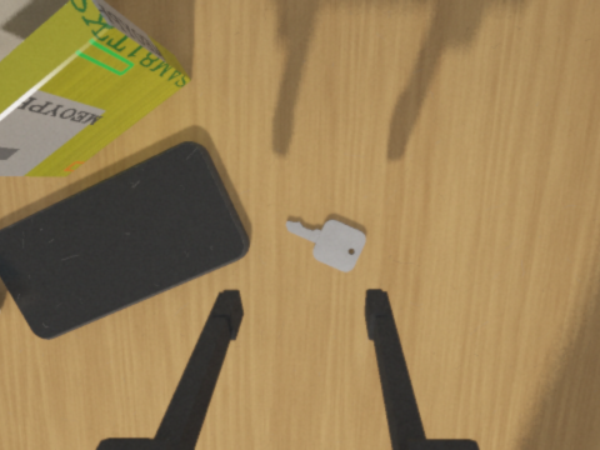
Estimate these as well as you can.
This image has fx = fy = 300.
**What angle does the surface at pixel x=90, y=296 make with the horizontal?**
0°

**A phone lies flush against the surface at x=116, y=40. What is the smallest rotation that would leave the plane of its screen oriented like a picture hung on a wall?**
0°

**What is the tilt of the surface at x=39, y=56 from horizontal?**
0°

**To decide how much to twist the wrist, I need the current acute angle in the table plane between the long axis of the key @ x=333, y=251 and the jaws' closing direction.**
24°

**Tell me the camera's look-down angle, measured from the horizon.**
79°

